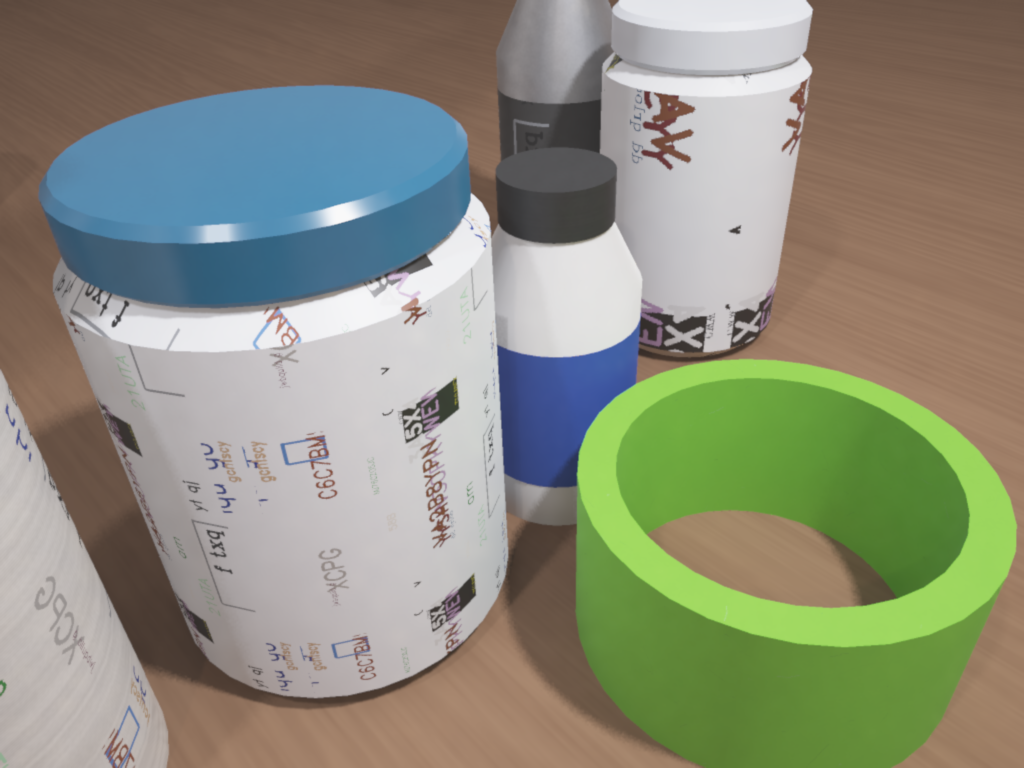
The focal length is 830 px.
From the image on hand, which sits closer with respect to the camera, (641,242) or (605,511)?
(605,511)

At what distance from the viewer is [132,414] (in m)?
0.153

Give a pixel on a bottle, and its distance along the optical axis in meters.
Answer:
(558, 320), 0.204 meters

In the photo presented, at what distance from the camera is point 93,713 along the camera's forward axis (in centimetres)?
15.7

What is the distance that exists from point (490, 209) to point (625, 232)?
0.505 feet

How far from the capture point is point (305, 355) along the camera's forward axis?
0.141 metres

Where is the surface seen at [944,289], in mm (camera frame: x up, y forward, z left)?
(40, 348, -181)

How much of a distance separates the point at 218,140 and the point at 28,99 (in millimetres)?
583

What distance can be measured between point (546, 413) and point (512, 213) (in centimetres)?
5.4

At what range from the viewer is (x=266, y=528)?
0.162 m

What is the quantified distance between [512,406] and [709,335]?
108 mm

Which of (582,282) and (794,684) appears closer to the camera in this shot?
(794,684)

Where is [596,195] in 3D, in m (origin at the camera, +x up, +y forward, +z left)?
(0.045, 0.196, -0.020)

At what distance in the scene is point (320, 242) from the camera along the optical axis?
135 millimetres

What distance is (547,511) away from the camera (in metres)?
0.242

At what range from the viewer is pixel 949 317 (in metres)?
0.330

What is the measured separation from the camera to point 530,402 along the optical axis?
0.220m

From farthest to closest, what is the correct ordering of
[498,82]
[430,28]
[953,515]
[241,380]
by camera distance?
[430,28] > [498,82] > [953,515] > [241,380]
